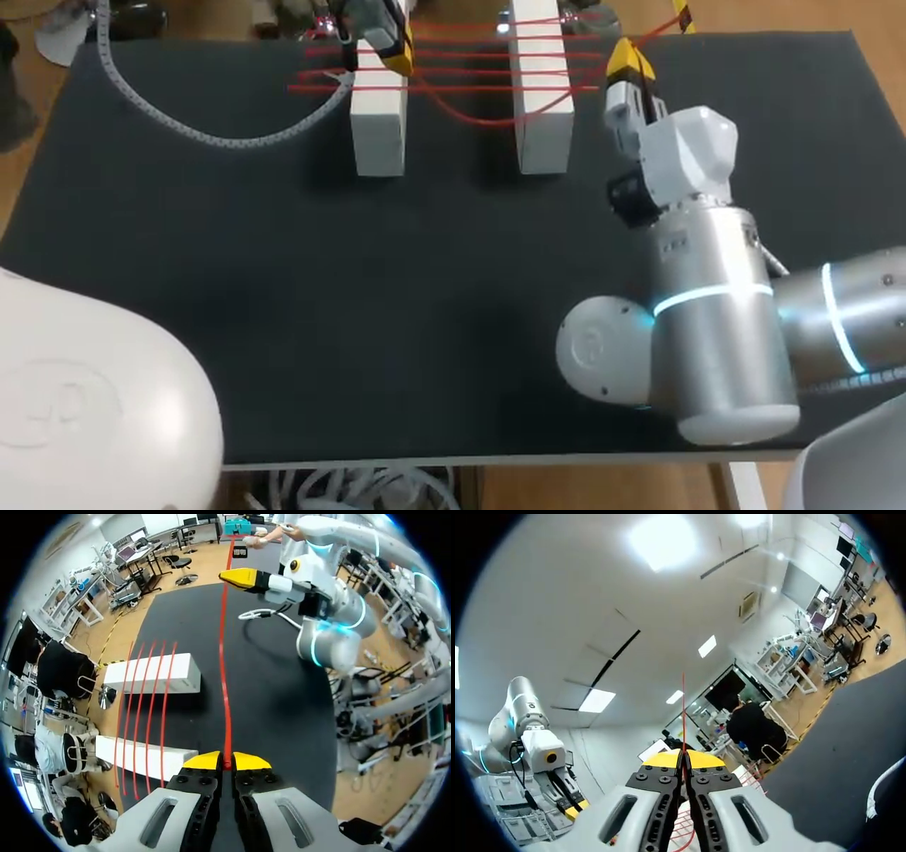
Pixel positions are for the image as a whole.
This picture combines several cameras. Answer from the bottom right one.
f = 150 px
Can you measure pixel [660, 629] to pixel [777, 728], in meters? about 2.145 m
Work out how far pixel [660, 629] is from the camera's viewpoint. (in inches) about 89.6 in
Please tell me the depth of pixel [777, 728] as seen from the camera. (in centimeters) about 120.1 cm
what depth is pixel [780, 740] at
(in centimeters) about 113.4 cm
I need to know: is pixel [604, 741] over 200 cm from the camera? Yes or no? yes
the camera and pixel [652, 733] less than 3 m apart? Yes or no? no
